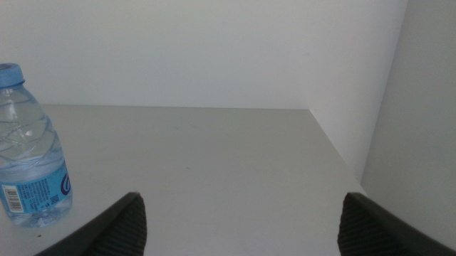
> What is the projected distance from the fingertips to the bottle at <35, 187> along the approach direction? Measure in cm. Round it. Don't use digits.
Seventeen centimetres.
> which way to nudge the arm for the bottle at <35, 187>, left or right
Left.
